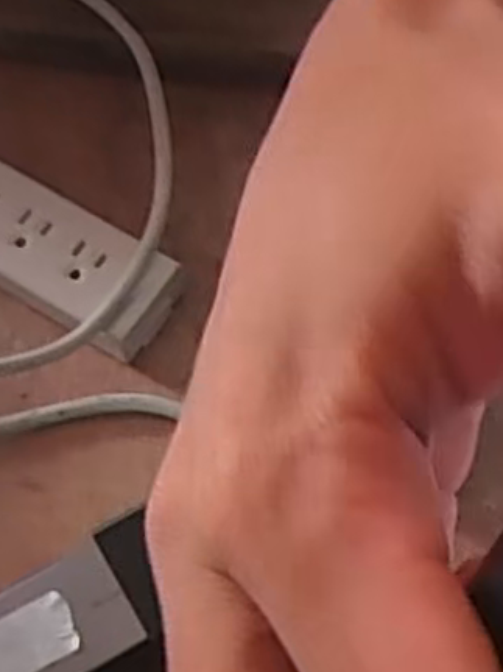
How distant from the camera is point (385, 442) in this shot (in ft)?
0.455

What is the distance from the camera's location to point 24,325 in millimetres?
517

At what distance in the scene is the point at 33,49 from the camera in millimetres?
558

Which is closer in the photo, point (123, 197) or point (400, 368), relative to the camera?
point (400, 368)

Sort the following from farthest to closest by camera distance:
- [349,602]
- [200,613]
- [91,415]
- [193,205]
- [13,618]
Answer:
[193,205] → [91,415] → [13,618] → [200,613] → [349,602]

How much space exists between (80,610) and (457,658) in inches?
11.62

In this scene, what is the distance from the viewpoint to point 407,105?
152 millimetres

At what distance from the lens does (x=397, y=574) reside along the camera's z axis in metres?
0.131

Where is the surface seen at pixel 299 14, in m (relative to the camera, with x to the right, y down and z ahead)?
(0.025, -0.164, 0.553)

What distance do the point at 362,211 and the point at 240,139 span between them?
416 millimetres

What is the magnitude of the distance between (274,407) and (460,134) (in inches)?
1.70

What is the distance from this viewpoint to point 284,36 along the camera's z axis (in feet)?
1.801

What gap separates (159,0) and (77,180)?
11.0 cm

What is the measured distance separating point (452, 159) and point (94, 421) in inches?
14.64

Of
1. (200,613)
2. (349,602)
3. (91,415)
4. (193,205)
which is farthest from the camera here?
(193,205)

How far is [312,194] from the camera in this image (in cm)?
15.9

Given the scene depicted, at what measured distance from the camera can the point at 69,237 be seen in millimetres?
507

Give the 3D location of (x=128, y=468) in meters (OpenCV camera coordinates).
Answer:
(-0.057, 0.061, 0.485)

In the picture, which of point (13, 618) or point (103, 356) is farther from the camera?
point (103, 356)

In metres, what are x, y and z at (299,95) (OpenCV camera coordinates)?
(0.008, -0.040, 0.182)

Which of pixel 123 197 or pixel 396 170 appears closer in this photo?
pixel 396 170

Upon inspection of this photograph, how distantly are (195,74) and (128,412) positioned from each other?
18.4 cm

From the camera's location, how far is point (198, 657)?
0.498ft
